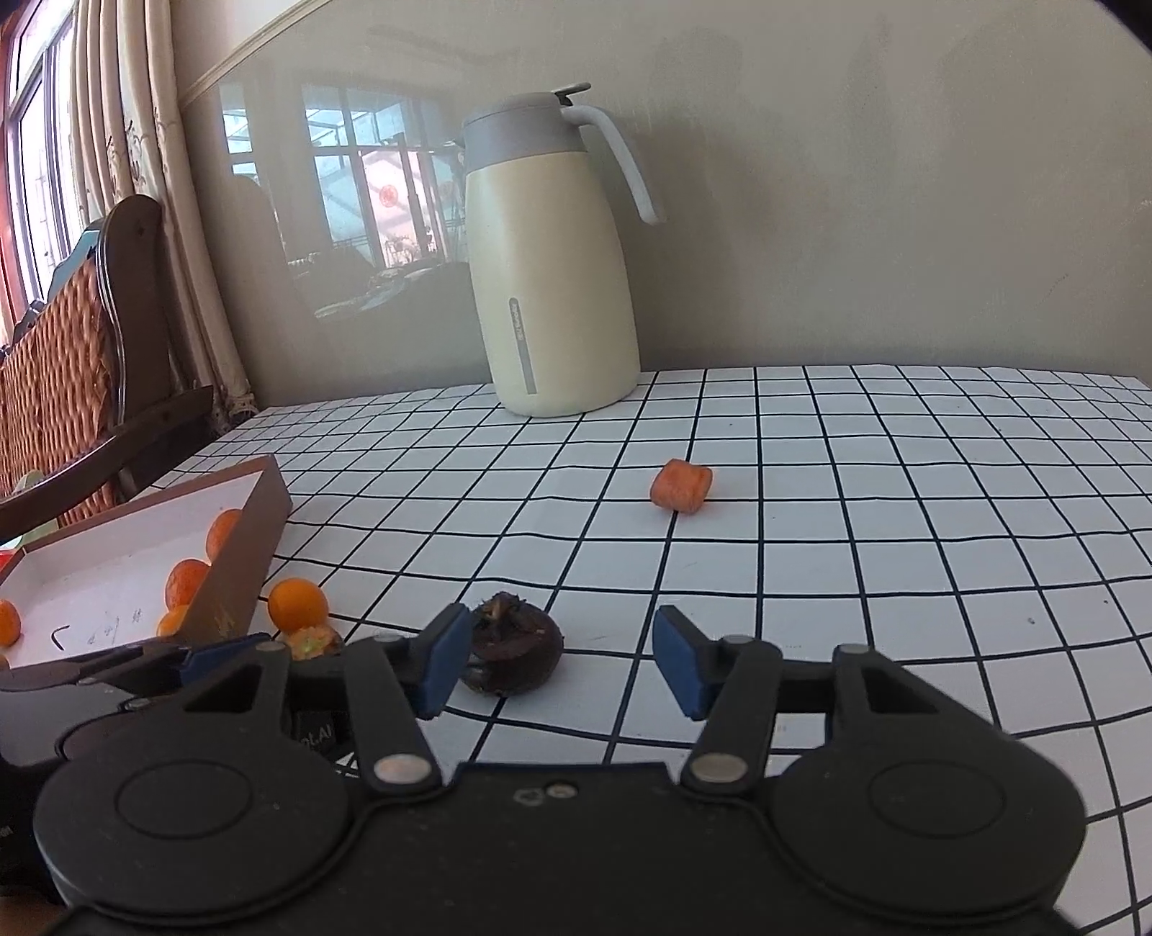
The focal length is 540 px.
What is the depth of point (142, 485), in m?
0.578
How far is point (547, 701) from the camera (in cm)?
19.2
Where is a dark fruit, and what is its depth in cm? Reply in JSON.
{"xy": [515, 651], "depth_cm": 18.8}
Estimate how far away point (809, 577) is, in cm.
22.1
